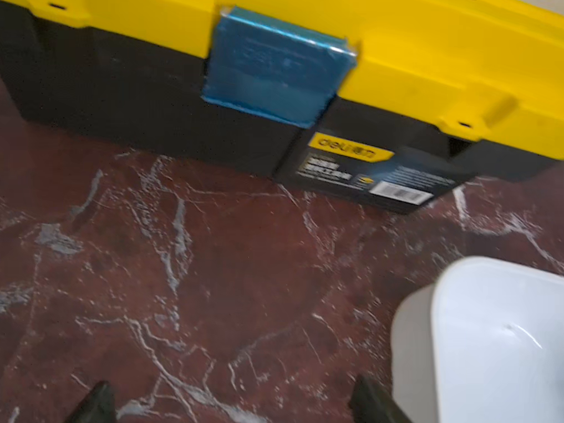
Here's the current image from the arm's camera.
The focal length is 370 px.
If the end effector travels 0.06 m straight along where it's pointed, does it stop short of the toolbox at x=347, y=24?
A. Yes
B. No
A.
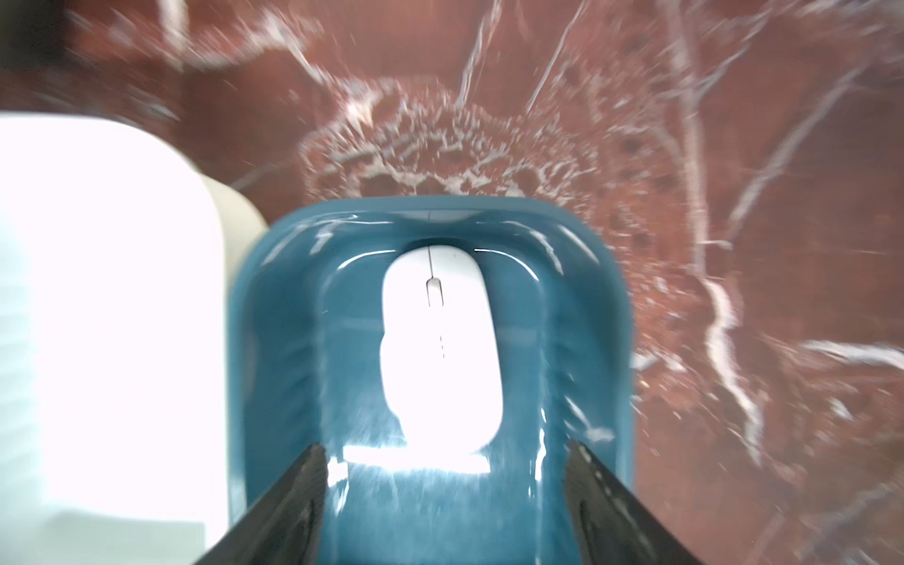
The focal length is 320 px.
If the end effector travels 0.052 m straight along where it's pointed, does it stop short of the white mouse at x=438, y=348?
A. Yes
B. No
A.
